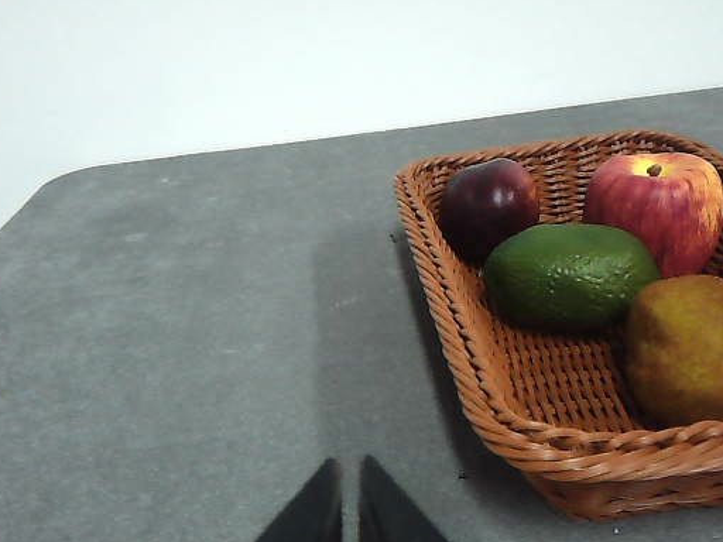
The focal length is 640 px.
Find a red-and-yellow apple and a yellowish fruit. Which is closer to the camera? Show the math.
Red-and-yellow apple: at (658, 201), depth ~ 32.6 cm
Yellowish fruit: at (699, 347), depth ~ 25.9 cm
Comparison: 25.9 < 32.6
Closer: yellowish fruit
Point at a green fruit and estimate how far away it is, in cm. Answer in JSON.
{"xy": [571, 274], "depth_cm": 31.0}
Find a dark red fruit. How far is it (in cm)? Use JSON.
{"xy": [487, 203], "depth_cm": 37.7}
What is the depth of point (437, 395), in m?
0.323
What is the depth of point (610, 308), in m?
0.311
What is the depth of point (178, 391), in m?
0.348
